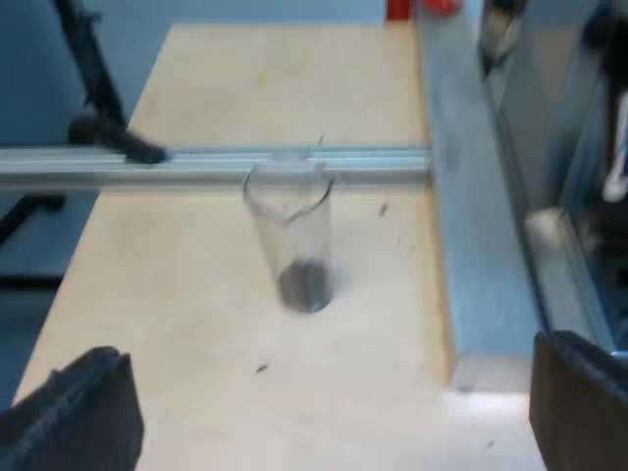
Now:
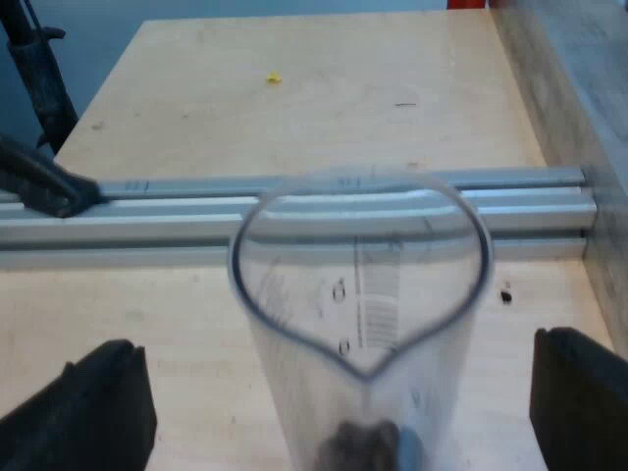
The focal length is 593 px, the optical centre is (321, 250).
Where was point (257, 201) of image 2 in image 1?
[254, 160]
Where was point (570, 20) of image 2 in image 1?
[441, 50]
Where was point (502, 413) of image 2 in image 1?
[371, 265]
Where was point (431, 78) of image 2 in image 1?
[364, 77]
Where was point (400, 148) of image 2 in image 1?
[339, 126]
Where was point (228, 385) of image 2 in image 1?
[240, 253]
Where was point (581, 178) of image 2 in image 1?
[425, 150]
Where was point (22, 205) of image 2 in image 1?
[125, 156]
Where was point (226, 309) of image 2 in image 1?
[238, 217]
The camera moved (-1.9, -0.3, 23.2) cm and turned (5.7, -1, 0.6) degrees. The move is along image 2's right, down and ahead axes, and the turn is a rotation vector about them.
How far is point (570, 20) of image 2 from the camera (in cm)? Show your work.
Match in image 1: (441, 50)
Lens distortion: small
Corrected for the turn = (441, 50) rotated by (-5.7, 1, -0.6) degrees = (447, 112)
Shift in x = 447 - 570 = -123 px
Pixels from centre = 447 - 321 = 126 px
Depth = (focal length · move right - pixels from centre · move ahead) / shift = (593 · (-1.9) - 126 · 23.2) / (-123) = (-1126.7 - 2923.2) / (-123) = -4049.9 / (-123) = 32.9 cm
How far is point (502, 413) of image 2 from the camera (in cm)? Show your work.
Match in image 1: (371, 265)
Lens distortion: small
Corrected for the turn = (371, 265) rotated by (-5.7, 1, -0.6) degrees = (382, 324)
Shift in x = 382 - 502 = -120 px
Pixels from centre = 382 - 321 = 61 px
Depth = (focal length · move right - pixels from centre · move ahead) / shift = (593 · (-1.9) - 61 · 23.2) / (-120) = (-1126.7 - 1415.2) / (-120) = -2541.9 / (-120) = 21.2 cm
